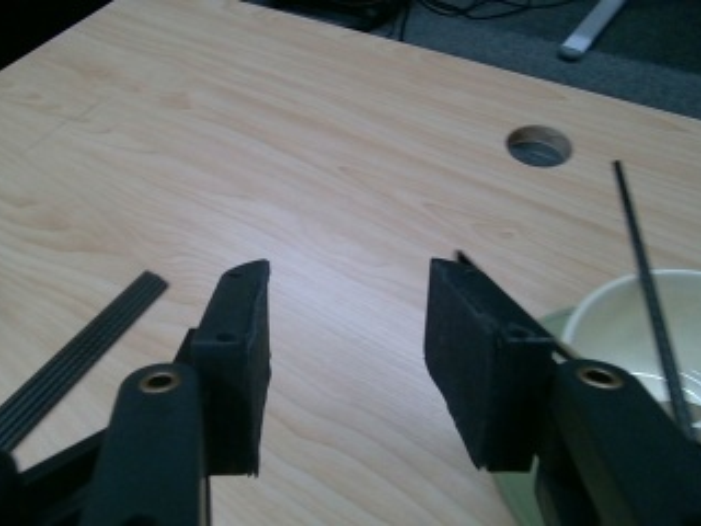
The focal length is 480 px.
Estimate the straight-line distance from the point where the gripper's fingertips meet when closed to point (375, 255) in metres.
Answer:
0.22

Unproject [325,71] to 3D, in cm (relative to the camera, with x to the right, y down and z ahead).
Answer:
(-2.5, -18.8, 46.6)

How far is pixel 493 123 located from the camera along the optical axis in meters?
0.41

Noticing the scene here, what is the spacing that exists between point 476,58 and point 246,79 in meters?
1.29

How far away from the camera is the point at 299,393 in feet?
0.91

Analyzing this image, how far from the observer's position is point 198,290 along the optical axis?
1.055ft

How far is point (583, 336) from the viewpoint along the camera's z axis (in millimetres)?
229

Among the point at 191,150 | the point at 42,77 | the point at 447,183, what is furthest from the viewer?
the point at 42,77

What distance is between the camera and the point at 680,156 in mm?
377

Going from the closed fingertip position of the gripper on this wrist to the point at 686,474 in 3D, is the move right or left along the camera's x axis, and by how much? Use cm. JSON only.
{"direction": "right", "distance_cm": 3.7}

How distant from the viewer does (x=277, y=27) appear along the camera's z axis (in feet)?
1.70

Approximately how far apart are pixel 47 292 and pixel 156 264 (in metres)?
0.08

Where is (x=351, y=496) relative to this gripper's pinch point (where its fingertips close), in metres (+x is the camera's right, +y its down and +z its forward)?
(0.002, 0.114, 0.133)

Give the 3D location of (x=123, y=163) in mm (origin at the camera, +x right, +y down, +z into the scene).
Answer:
(-199, -88, 401)

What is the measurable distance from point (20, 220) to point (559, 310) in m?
0.41

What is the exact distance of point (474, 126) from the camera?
1.342ft

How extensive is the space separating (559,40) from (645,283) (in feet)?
5.32

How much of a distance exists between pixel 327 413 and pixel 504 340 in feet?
0.70

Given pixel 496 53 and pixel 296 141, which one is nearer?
pixel 296 141

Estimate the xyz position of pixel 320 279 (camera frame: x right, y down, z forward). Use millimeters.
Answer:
(-21, 11, 323)

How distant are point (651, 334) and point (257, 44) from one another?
0.44 metres

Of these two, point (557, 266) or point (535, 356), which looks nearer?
point (535, 356)

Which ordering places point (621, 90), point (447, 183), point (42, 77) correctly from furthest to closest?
1. point (621, 90)
2. point (42, 77)
3. point (447, 183)

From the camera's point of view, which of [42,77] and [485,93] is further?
[42,77]

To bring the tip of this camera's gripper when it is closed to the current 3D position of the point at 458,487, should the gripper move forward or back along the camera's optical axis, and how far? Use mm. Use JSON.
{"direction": "forward", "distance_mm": 134}

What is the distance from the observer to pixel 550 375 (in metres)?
0.07

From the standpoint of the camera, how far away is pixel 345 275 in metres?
0.33
